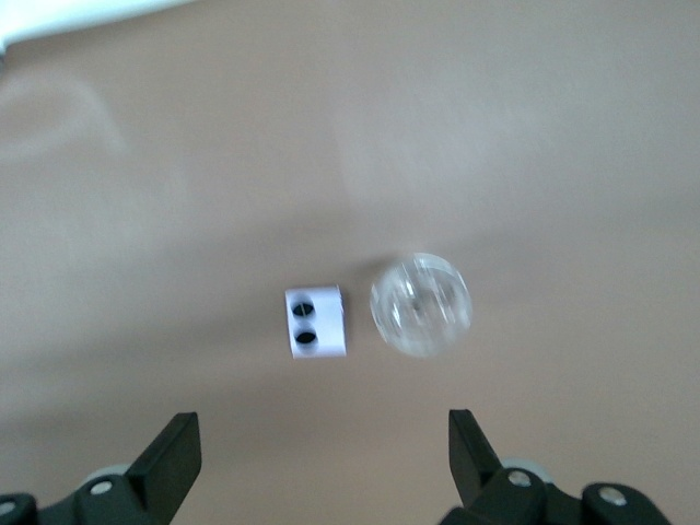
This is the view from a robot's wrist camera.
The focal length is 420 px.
Judging by eye, pixel column 79, row 499 is 4.0 inches from the camera.
The camera depth at pixel column 224, row 416 is 24.4 inches.
The estimated depth of pixel column 327, row 167 from the camera is 21.6 inches.
Ranking pixel column 78, row 494 and pixel column 668, row 374 by depth, the farther comes out as pixel column 668, row 374.
The range from the camera to pixel column 163, row 380 is 24.3 inches.
